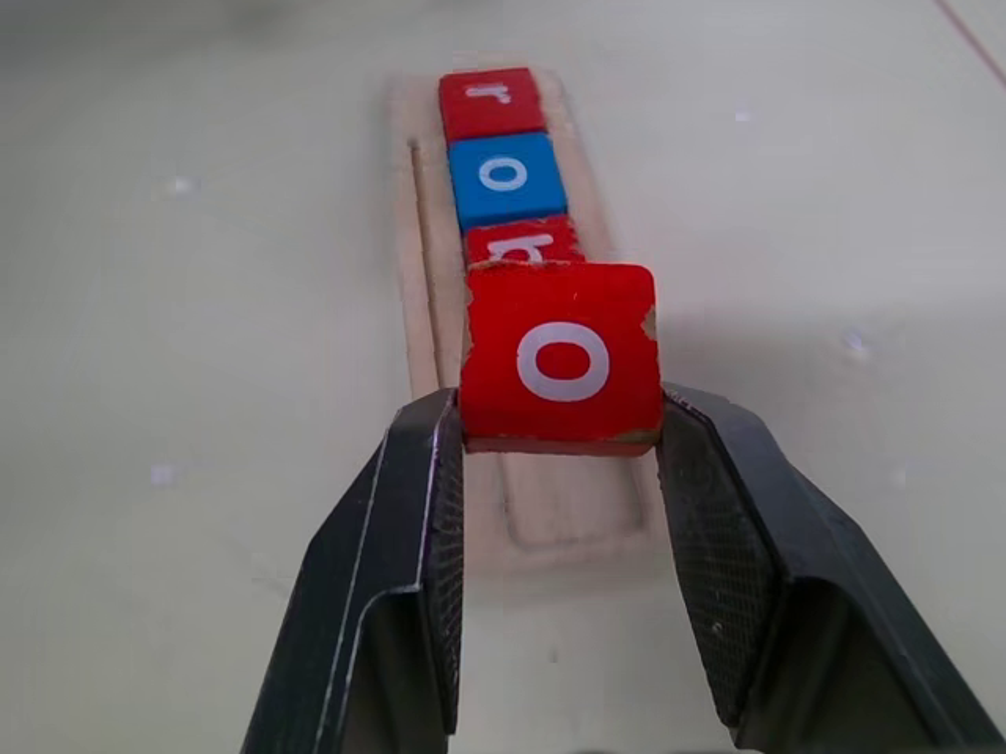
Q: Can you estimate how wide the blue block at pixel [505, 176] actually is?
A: I'd say 3.2cm.
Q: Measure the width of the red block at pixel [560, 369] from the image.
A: Maybe 2.9cm.
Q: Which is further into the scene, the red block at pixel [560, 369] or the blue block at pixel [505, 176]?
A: The blue block, it's more distant.
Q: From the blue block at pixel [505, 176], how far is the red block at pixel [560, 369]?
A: Somewhere around 11.1cm.
